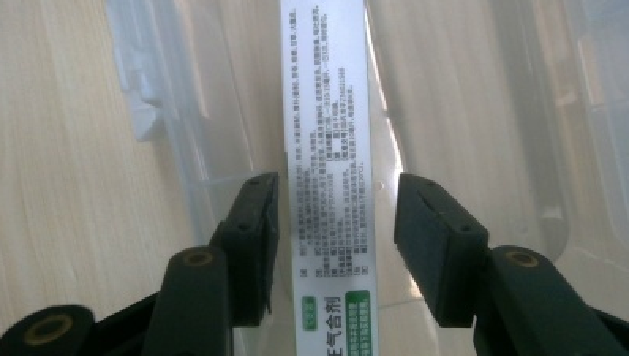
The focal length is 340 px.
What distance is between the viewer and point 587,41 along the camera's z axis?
0.676 ft

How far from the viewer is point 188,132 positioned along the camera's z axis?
0.675 feet

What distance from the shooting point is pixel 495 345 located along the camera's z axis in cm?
6.6

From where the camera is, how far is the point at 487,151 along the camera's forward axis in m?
0.208

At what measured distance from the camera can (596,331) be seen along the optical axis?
0.170ft

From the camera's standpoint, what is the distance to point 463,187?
20.9 centimetres

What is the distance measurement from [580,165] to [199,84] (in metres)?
0.234

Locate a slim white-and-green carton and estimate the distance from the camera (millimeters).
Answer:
[327, 146], 110 millimeters

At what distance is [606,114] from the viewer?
208 mm

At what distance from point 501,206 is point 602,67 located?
0.332 feet

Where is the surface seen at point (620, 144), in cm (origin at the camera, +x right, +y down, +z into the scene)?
(18.3, -2.0, 20.9)

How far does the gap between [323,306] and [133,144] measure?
0.159 meters

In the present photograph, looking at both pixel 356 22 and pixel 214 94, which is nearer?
pixel 356 22

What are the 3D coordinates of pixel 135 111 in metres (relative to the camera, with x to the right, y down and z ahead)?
(-0.078, -0.029, 0.147)

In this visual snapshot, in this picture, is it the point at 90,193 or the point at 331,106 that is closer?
the point at 331,106

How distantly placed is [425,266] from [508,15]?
0.192 metres

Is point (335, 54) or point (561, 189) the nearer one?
point (335, 54)

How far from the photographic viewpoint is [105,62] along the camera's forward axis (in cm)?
20.4
